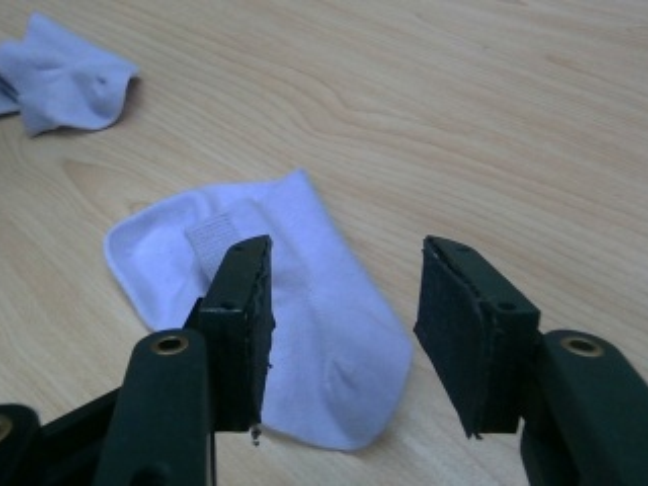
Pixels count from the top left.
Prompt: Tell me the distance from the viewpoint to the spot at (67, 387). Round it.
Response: 0.16 metres

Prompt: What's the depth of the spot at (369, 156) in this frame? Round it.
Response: 0.22 metres

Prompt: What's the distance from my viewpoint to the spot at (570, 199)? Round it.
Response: 0.20 metres

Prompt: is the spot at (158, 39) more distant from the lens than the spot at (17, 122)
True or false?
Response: true

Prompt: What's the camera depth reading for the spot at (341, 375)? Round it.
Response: 0.14 metres

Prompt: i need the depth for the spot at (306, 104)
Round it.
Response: 0.25 metres

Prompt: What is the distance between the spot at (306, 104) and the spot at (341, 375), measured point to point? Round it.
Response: 0.16 metres

